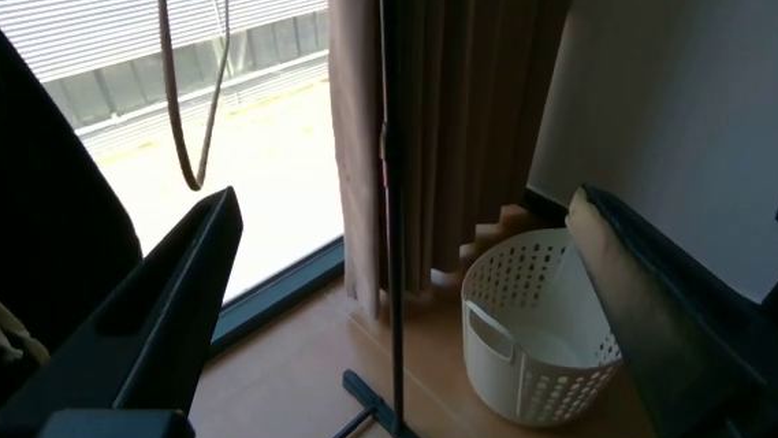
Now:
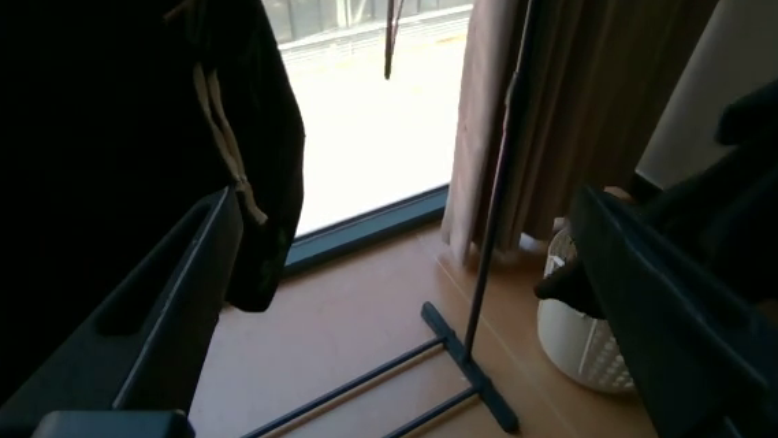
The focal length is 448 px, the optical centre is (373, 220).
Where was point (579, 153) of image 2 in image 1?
[470, 182]
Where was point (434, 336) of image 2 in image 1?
[361, 408]
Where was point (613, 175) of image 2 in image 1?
[506, 193]
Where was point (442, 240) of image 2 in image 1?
[349, 296]
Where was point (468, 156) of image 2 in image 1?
[357, 205]
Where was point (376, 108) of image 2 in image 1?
[253, 169]
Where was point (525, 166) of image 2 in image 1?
[420, 204]
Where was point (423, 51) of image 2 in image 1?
[292, 102]
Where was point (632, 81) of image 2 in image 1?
[505, 104]
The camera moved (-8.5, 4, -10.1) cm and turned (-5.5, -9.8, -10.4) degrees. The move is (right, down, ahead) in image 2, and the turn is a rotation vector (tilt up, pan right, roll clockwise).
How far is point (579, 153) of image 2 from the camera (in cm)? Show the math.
Same point in image 1: (470, 182)
Lens distortion: small
Corrected for the turn = (470, 182) rotated by (5.5, 9.8, 10.4) degrees = (565, 162)
Parallax in x = 565 - 579 = -14 px
Pixels from centre = 565 - 373 = 192 px
Depth = (focal length × move right - pixels from centre × move ahead) / parallax = (448 × (-8.5) - 192 × (-10.1)) / (-14) = (-3808 - (-1939.2)) / (-14) = -1868.8 / (-14) = 133.5 cm
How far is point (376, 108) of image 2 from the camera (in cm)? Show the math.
Same point in image 1: (253, 169)
Lens distortion: small
Corrected for the turn = (253, 169) rotated by (5.5, 9.8, 10.4) degrees = (345, 113)
Parallax in x = 345 - 376 = -31 px
Pixels from centre = 345 - 373 = -28 px
Depth = (focal length × move right - pixels from centre × move ahead) / parallax = (448 × (-8.5) - (-28) × (-10.1)) / (-31) = (-3808 - 282.8) / (-31) = -4090.8 / (-31) = 132.0 cm
